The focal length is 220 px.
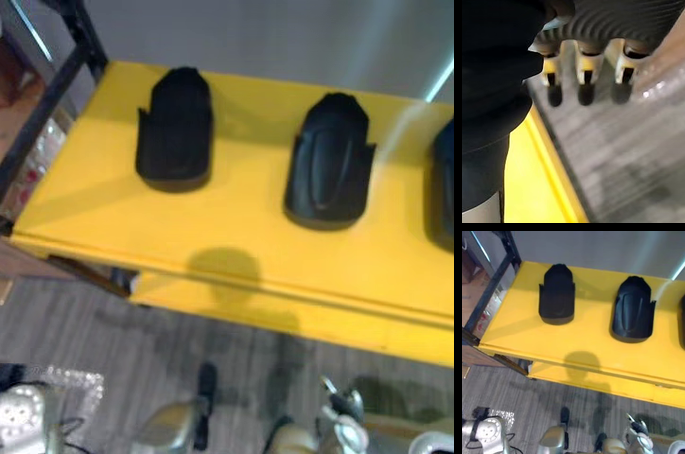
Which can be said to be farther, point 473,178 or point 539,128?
point 539,128

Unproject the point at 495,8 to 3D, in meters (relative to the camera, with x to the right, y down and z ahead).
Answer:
(-0.018, -0.023, 0.052)

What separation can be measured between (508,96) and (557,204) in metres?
0.368

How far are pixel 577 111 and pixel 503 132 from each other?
0.568 m

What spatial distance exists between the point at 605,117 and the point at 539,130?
0.678ft

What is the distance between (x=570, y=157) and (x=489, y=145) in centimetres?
55.6

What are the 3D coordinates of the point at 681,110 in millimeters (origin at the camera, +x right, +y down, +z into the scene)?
(248, 0, 543)

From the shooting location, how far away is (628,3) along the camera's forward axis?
90 millimetres

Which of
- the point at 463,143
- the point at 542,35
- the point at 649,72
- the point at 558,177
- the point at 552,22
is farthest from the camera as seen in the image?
the point at 649,72

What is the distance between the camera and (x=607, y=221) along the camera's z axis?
1.754ft

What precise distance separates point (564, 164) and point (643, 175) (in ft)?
0.655

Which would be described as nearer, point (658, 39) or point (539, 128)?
point (658, 39)

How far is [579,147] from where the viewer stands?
60.5 cm

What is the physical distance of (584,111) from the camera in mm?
625

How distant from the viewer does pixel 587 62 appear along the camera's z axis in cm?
15.3

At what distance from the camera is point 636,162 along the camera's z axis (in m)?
0.548

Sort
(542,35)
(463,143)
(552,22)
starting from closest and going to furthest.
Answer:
(463,143) < (552,22) < (542,35)

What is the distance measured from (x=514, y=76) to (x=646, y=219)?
54.5 centimetres

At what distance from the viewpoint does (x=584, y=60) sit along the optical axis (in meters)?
0.151

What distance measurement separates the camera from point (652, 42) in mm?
123

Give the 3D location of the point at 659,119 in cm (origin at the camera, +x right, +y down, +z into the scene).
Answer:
(20.4, 2.1, 55.4)

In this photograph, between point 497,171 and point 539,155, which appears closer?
point 497,171

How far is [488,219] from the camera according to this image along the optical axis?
6.6cm
